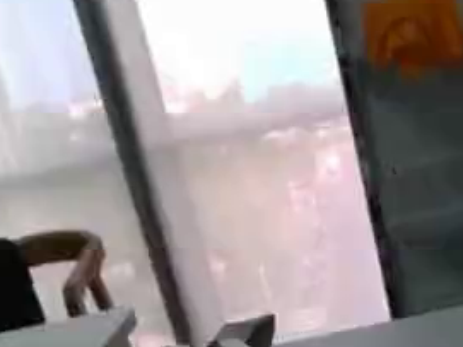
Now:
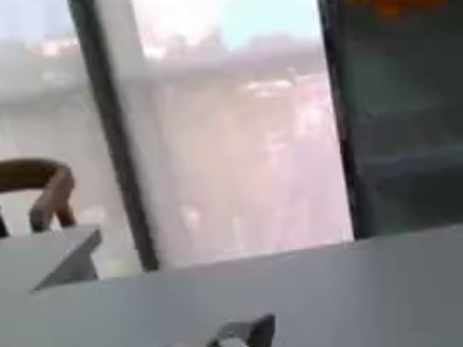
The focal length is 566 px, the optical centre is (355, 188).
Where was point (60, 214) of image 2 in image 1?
[93, 288]
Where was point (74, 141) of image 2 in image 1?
[103, 209]
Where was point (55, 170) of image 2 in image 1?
[86, 241]
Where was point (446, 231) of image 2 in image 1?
out of view
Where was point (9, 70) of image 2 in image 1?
[40, 145]
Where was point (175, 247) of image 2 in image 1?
[206, 310]
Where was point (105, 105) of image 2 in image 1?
[132, 173]
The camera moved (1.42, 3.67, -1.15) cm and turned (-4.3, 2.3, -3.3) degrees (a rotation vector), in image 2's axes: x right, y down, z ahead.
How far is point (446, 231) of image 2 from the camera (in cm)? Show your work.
Match in image 1: out of view, so can't triangulate
Estimated depth ≈ 59.7 cm
